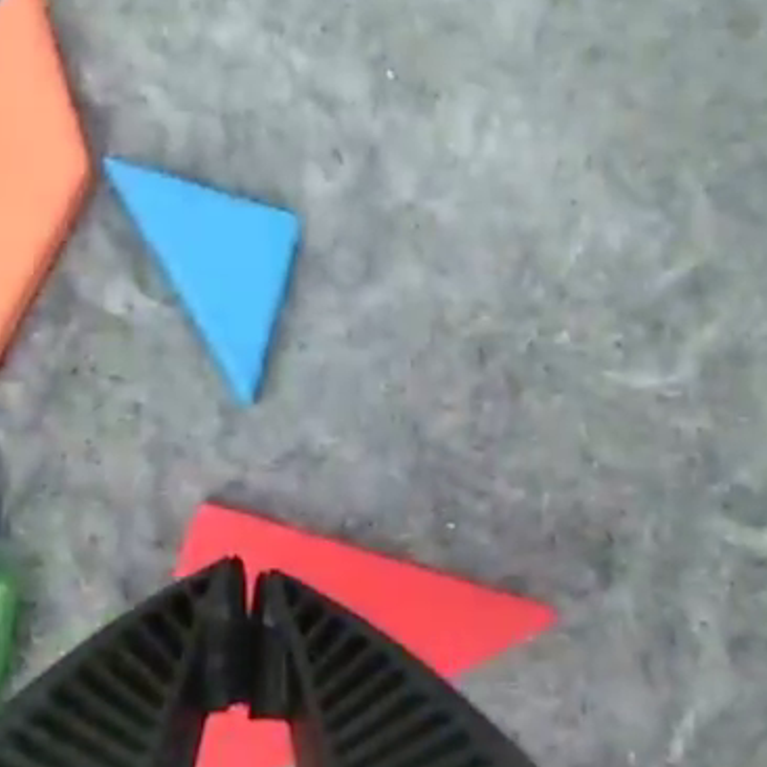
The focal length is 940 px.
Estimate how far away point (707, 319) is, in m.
0.18
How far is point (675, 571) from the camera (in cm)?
18.0
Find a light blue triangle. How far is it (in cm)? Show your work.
Position in the image: (225, 248)
Opposite edges: (173, 284), (294, 213)
Size in the image = √((294 − 173)² + (284 − 213)²) = 140 px
Actual size ≈ 2.4 cm
Depth = focal length × actual size / size in the image = 940 × 2.4 / 140 = 16.1 cm
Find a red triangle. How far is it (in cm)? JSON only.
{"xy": [453, 621], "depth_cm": 17.0}
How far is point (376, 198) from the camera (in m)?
0.17
